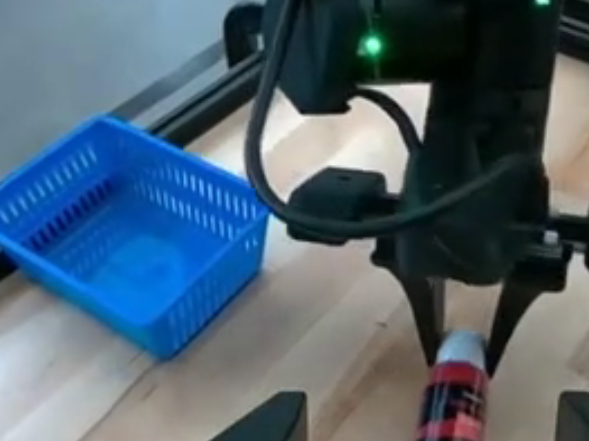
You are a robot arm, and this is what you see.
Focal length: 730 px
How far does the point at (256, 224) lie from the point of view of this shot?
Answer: 422 mm
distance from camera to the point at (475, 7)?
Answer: 297 mm
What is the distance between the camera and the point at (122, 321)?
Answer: 393 mm
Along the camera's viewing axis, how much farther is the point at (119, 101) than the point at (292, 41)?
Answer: 1815 mm
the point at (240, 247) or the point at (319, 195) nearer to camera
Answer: The point at (319, 195)
